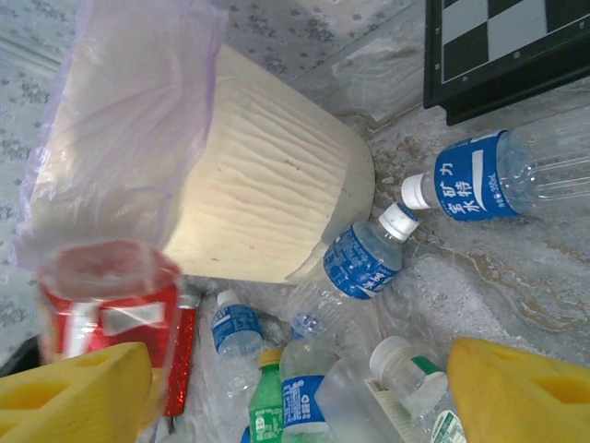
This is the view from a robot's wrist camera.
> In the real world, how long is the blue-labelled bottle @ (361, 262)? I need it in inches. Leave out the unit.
6.5
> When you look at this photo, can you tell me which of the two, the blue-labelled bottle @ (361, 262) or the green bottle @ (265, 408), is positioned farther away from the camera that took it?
green bottle
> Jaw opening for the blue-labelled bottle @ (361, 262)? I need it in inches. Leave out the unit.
2.4
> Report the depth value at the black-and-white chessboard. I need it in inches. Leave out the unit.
11.1
